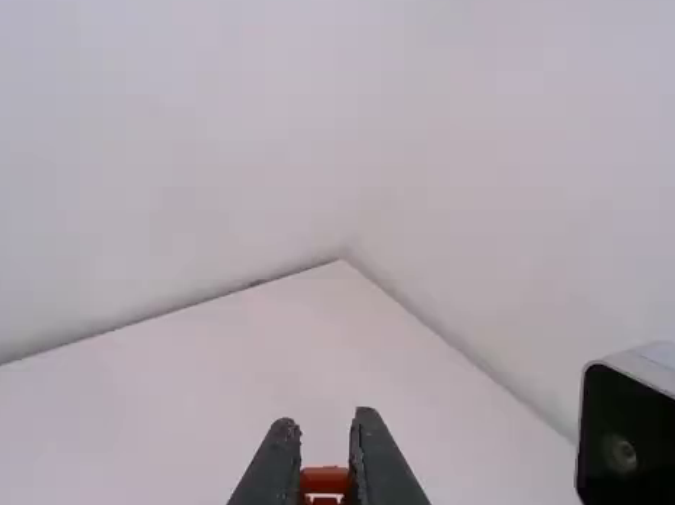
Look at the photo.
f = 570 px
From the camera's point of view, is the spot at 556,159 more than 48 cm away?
yep

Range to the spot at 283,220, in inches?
about 31.8 in

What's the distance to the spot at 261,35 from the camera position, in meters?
about 0.555 m

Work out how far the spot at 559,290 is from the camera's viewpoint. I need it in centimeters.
about 85.9 cm

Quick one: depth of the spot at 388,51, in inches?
about 29.7 in

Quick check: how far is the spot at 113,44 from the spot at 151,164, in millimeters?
about 136 mm

